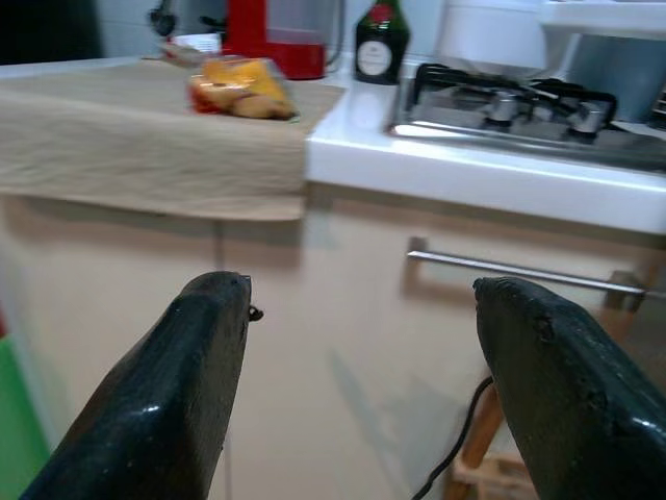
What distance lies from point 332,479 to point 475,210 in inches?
16.85

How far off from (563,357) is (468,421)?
0.423 m

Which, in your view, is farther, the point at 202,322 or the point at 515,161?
the point at 515,161

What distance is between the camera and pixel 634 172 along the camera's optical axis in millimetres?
349

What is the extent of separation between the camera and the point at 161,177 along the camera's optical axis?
366 mm

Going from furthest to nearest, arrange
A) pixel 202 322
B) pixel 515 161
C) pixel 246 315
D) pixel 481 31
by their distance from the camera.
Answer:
pixel 481 31 → pixel 515 161 → pixel 246 315 → pixel 202 322

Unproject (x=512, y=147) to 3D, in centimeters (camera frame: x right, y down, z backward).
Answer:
(15.8, -8.6, -36.9)

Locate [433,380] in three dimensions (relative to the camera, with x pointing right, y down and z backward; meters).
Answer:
(0.109, 0.146, -0.453)

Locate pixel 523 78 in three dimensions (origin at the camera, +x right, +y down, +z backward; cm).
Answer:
(27.4, -23.7, -59.9)

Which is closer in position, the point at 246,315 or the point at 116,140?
the point at 246,315

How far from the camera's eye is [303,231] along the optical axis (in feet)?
1.309

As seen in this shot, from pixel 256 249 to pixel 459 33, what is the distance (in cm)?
43.6

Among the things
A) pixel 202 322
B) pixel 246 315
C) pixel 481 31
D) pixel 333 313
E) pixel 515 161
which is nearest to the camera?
pixel 202 322

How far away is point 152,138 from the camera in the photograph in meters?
0.353

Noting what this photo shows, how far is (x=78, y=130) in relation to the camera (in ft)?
1.184

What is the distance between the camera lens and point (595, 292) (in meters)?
0.368

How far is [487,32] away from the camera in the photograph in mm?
571

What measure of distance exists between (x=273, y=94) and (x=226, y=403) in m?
0.336

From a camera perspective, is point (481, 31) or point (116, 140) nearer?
point (116, 140)

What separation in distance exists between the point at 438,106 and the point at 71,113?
1.180 ft

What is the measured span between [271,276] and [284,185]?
0.372ft

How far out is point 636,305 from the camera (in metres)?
0.346

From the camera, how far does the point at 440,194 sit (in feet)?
1.129
